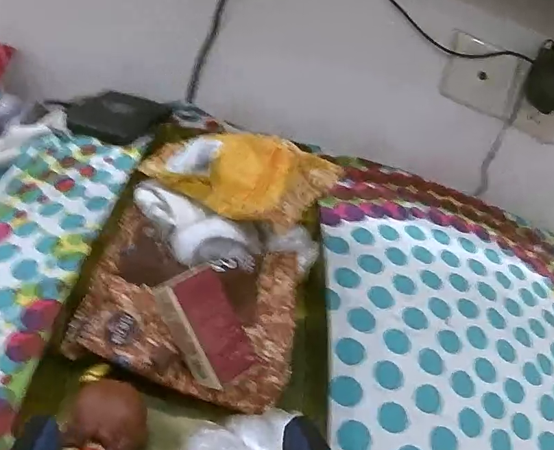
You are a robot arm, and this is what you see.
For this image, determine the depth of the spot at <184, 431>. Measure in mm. I'd say 223 mm.
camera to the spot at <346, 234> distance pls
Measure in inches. The spot at <346, 234> sits about 16.2 in away.
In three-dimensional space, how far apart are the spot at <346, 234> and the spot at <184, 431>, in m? Somewhere around 0.252 m.
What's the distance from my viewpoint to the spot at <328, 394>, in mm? Roughly 206 mm.
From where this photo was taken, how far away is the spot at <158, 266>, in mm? Its depth is about 256 mm.
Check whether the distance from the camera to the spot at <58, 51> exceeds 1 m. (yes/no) no
